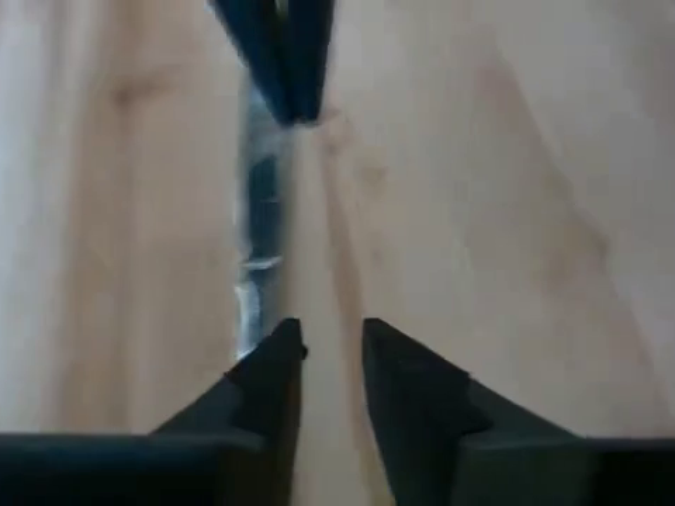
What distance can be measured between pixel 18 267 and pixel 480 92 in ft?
0.694

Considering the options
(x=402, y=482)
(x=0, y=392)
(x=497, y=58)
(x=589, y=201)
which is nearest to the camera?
(x=402, y=482)

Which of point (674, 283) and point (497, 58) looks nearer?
point (674, 283)

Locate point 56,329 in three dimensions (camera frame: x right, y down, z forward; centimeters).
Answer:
(-10.7, 2.9, 16.3)

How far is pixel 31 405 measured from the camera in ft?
0.495

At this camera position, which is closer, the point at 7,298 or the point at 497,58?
the point at 7,298

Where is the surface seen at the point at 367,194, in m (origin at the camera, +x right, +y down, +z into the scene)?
(0.012, -0.024, 0.187)

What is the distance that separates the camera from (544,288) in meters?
0.168

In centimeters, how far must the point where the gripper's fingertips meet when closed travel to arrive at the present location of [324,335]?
5.3

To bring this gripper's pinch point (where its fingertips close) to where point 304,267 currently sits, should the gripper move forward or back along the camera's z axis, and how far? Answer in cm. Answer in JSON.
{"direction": "forward", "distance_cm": 6.3}

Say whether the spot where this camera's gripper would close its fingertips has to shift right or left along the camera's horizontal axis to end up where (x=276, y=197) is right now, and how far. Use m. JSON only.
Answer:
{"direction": "left", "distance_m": 0.026}

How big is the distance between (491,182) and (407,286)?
2.27 inches

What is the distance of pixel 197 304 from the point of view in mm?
167

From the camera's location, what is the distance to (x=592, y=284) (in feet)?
0.555

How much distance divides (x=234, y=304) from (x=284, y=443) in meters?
0.112

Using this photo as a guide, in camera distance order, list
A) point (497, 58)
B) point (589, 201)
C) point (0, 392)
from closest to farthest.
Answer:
point (0, 392)
point (589, 201)
point (497, 58)

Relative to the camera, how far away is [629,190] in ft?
0.610

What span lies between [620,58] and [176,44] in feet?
0.696

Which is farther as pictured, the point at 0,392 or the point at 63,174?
the point at 63,174

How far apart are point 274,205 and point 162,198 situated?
0.049 meters

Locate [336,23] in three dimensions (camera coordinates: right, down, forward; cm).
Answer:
(-0.1, -11.7, 23.2)

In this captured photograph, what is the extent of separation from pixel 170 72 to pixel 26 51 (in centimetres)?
8.8

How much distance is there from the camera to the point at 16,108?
0.213m

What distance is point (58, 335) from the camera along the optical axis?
162 mm

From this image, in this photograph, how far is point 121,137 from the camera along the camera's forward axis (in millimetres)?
203

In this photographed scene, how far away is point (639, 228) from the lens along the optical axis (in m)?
0.178

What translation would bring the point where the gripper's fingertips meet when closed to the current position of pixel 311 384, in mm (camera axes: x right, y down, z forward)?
(-9, 25, 44)
